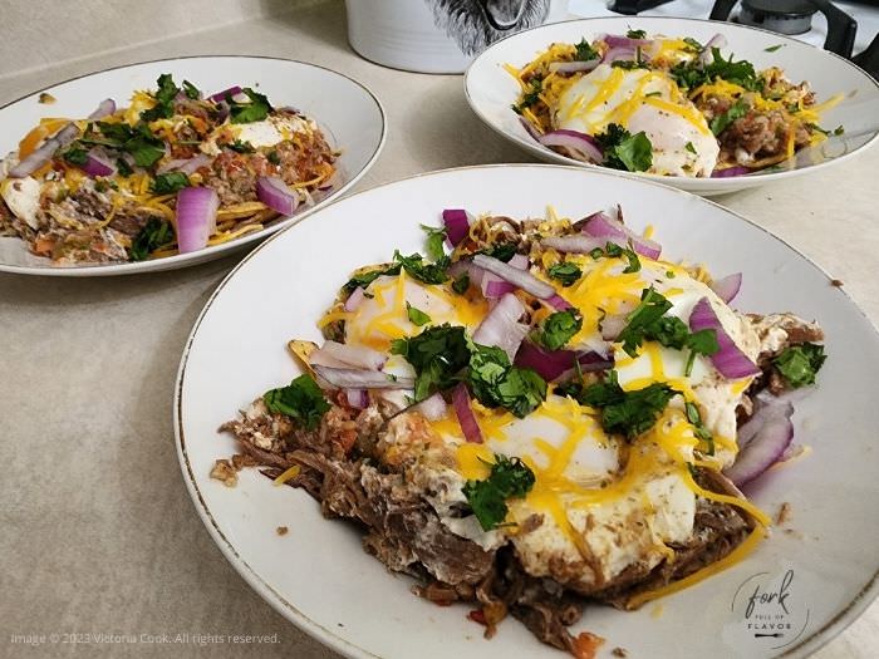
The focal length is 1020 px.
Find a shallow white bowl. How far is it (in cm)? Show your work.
Pixel: (740, 43)
Edges: (469, 73), (875, 103)
Size in the image = sqrt((875 - 469)^2 + (103 - 73)^2) = 407 px
Actual size: about 24.3 cm
Depth = focal length * actual size / size in the image = 1020 * 24.3 / 407 = 60.9 cm
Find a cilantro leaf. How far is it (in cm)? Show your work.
Pixel: (627, 406)
Edges: (578, 401), (664, 408)
Size in the image = sqrt((664 - 578)^2 + (408 - 401)^2) = 86 px
Actual size: about 3.0 cm
Depth = focal length * actual size / size in the image = 1020 * 3.0 / 86 = 35.6 cm
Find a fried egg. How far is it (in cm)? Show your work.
Pixel: (569, 439)
Edges: (381, 455), (735, 421)
Size in the image = sqrt((735 - 381)^2 + (455 - 421)^2) = 356 px
Actual size: about 11.9 cm
Depth = focal length * actual size / size in the image = 1020 * 11.9 / 356 = 34.1 cm
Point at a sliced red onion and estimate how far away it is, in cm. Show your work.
Pixel: (362, 378)
Edges: (314, 370), (415, 384)
Size in the image = sqrt((415 - 314)^2 + (384 - 370)^2) = 102 px
Actual size: about 3.8 cm
Depth = focal length * actual size / size in the image = 1020 * 3.8 / 102 = 38.0 cm
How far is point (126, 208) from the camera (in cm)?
48.5
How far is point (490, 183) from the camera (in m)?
0.477
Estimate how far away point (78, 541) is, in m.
0.368
